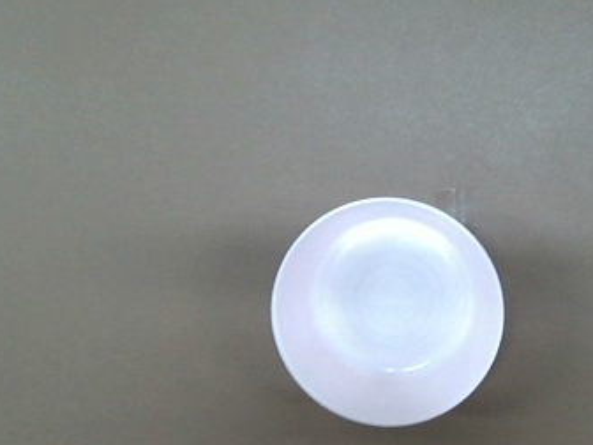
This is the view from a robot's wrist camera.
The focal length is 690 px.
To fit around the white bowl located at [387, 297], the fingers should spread 12.0 centimeters.
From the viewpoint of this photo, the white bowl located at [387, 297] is 38.9 centimeters away.
